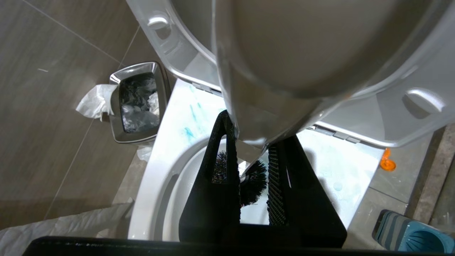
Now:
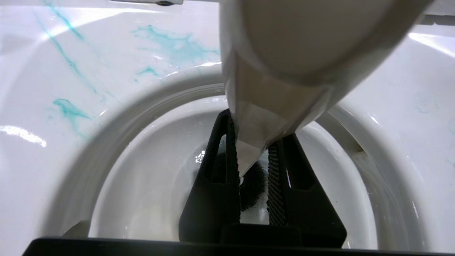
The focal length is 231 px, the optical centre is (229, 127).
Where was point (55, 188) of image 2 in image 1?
[174, 158]
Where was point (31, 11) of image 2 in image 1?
[184, 91]
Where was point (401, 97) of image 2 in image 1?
[319, 165]
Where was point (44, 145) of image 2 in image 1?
[175, 141]
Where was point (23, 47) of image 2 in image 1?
[178, 104]
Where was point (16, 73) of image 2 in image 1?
[173, 112]
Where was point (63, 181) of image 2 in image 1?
[177, 156]
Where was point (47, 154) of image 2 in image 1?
[175, 145]
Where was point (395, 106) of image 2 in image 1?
[315, 168]
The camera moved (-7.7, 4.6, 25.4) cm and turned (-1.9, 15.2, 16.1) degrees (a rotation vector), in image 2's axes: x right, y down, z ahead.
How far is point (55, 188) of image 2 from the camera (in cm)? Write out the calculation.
Same point in image 1: (174, 158)
Lens distortion: small
Corrected for the turn = (174, 158) rotated by (1.9, -15.2, -16.1) degrees = (116, 177)
Disparity in x = 116 - 55 = 61 px
Pixels from centre = 116 - 229 = -113 px
Depth = (focal length * move right - pixels from centre * move ahead) / disparity = (231 * (-7.7) - (-113) * 25.4) / 61 = (-1778.7 - (-2870.2)) / 61 = 1091.5 / 61 = 17.9 cm
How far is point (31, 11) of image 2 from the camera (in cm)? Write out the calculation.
Same point in image 1: (184, 91)
Lens distortion: small
Corrected for the turn = (184, 91) rotated by (1.9, -15.2, -16.1) degrees = (105, 104)
Disparity in y = 104 - 11 = 93 px
Pixels from centre = 104 - 127 = -23 px
Depth = (focal length * move down - pixels from centre * move ahead) / disparity = (231 * 4.6 - (-23) * 25.4) / 93 = (1062.6 - (-584.2)) / 93 = 1646.8 / 93 = 17.7 cm
